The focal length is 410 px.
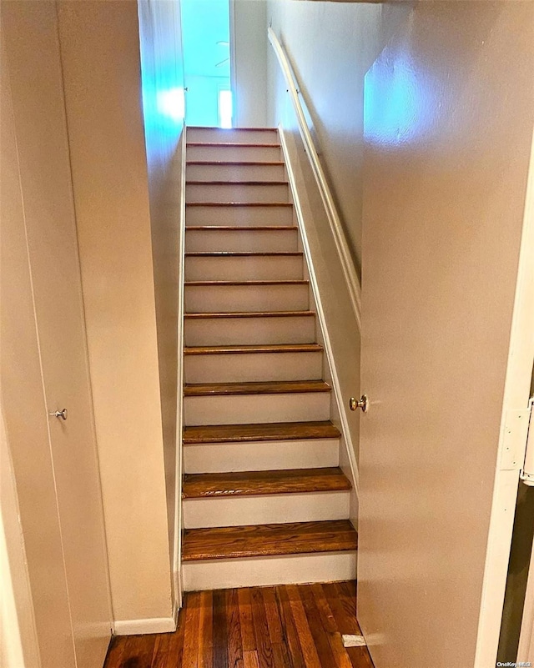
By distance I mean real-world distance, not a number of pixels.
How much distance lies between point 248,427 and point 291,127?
2431 mm

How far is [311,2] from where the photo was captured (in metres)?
2.74

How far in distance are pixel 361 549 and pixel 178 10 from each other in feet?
11.6

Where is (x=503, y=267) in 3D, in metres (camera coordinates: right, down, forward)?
(0.39, -0.11, 0.67)

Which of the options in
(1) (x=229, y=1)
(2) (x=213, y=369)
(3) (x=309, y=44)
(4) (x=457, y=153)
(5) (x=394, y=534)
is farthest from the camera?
(1) (x=229, y=1)

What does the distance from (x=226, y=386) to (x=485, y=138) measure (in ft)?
5.68

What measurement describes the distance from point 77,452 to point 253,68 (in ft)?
15.1

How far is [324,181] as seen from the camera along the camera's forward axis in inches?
89.4

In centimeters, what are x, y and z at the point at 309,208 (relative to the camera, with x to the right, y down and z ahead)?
(28, -83, 273)

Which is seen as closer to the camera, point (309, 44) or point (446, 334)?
point (446, 334)

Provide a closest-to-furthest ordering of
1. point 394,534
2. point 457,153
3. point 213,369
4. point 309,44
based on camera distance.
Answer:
point 457,153 < point 394,534 < point 213,369 < point 309,44

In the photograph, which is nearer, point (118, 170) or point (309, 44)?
point (118, 170)

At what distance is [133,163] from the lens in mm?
1267

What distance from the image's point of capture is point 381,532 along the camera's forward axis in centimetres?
127

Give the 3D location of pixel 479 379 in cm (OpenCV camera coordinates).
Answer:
(38, 8, 75)

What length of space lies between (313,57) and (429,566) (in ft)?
9.45

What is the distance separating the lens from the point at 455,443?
84cm

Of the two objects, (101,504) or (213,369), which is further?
(213,369)

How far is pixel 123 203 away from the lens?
1.28 m

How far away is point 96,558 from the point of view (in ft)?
4.44

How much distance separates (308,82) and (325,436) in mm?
2364

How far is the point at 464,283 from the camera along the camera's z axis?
79 cm

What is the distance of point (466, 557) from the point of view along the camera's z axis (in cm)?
81
